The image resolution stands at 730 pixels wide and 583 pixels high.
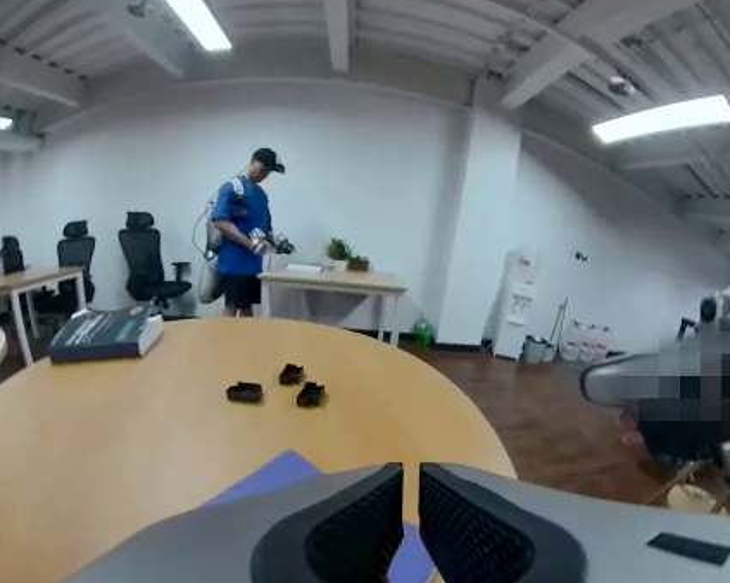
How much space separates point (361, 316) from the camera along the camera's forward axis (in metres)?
2.79

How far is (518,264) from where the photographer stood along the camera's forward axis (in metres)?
2.45

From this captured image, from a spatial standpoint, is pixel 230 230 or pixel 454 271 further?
pixel 454 271

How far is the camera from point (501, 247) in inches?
96.94

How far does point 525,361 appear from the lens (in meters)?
2.49

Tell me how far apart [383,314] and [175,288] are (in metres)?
2.13

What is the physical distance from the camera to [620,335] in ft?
9.20

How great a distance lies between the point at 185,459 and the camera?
256mm

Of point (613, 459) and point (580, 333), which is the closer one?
point (613, 459)

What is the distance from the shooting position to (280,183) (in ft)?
8.31

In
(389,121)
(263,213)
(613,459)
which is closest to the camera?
(613,459)

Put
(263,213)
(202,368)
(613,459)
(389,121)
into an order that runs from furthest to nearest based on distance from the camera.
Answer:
1. (389,121)
2. (263,213)
3. (613,459)
4. (202,368)

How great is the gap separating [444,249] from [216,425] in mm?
2631

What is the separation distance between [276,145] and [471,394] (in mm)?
2864

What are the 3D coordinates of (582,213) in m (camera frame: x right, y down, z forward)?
(2.607, -1.094, 2.546)

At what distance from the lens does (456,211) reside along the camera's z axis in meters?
2.47

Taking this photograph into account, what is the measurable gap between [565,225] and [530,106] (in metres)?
1.44

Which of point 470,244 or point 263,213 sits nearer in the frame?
point 263,213

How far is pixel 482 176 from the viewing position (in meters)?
2.33

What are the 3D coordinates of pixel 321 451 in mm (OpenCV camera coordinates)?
(-61, 199, 295)

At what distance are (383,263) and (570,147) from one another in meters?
2.62

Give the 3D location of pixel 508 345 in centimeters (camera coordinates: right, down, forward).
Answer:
(156.3, 56.9, 253.0)

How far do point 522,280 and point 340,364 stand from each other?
2.56 metres
